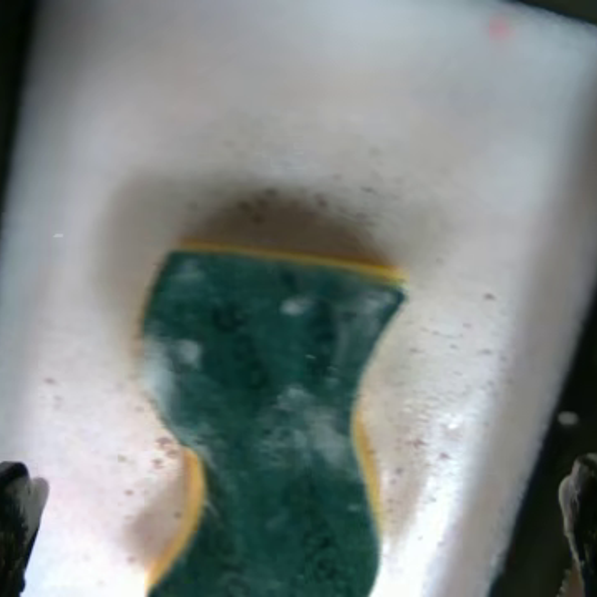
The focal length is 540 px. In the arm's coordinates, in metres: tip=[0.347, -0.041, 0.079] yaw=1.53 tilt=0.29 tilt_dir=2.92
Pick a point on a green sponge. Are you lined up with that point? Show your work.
Green sponge: pixel (264, 324)
Where the gripper would land: (291, 384)
Gap right in the picture ≈ -0.008 m
Gap up in the picture ≈ 0.018 m
Picture right, in the arm's axes = (cos(yaw), sin(yaw)) = (cos(1.53), sin(1.53)) = (0.041, 0.999)
Picture up, in the arm's axes = (-sin(yaw), cos(yaw)) = (-0.999, 0.041)
Move = gap right × picture right + gap up × picture up = -0.008 × (0.041, 0.999) + 0.018 × (-0.999, 0.041) = (-0.018, -0.007) m
Goal = tip + move = (0.347, -0.041) + (-0.018, -0.007) = (0.329, -0.048) m
Distance to move = √((-0.018)² + (-0.007)²) = 0.019 m
Lined up (within 0.02 m)? 0.019 < 0.02, so yes
